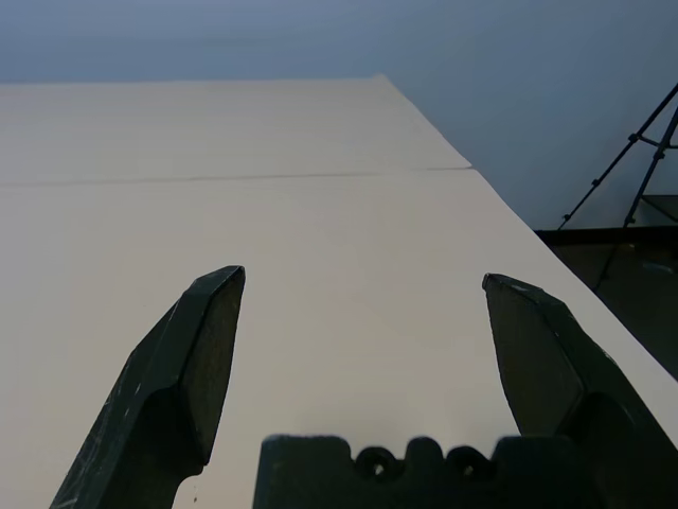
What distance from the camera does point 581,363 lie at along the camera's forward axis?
0.079 metres

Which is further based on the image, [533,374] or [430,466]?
[533,374]

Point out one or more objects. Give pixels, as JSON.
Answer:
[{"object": "black tripod", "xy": [658, 155]}]

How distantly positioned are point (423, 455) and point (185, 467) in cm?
4.8

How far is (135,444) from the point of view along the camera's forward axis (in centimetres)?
6.4

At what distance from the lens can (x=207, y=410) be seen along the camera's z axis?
0.086 m

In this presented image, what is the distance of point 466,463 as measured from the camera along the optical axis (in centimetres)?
6.2

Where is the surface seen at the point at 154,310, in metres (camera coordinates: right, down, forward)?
(-0.111, 0.035, 0.257)

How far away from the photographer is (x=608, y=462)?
0.238ft

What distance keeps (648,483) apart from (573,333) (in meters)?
0.029

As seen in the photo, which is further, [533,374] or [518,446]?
[533,374]

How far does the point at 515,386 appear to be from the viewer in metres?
0.101

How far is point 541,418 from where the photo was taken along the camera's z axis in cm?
8.8

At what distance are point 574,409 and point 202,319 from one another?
0.242 feet

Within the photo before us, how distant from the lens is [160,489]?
71 millimetres

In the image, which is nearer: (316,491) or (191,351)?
(316,491)

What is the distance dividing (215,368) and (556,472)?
0.067 metres

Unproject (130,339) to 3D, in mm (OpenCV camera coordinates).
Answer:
(-116, 49, 237)
